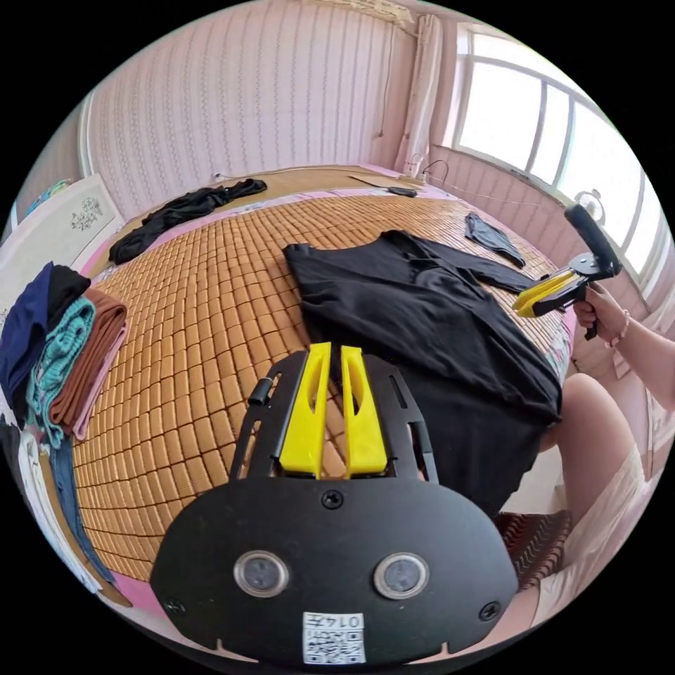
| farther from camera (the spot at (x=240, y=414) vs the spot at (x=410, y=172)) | the spot at (x=410, y=172) |
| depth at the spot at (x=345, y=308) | 31 centimeters |
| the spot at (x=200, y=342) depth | 29 centimeters |
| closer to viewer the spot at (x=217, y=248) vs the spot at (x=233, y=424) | the spot at (x=233, y=424) |
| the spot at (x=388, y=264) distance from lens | 45 centimeters |
